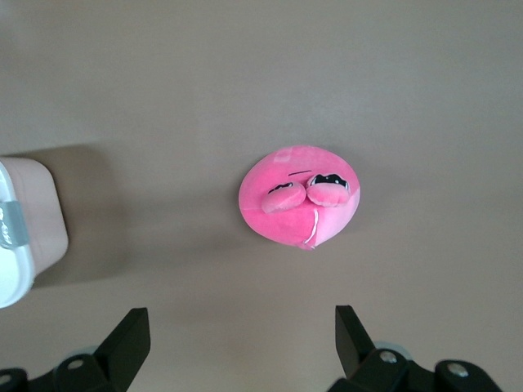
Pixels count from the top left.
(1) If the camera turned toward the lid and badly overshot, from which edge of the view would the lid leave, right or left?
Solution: right
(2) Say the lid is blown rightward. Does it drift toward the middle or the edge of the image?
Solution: the middle
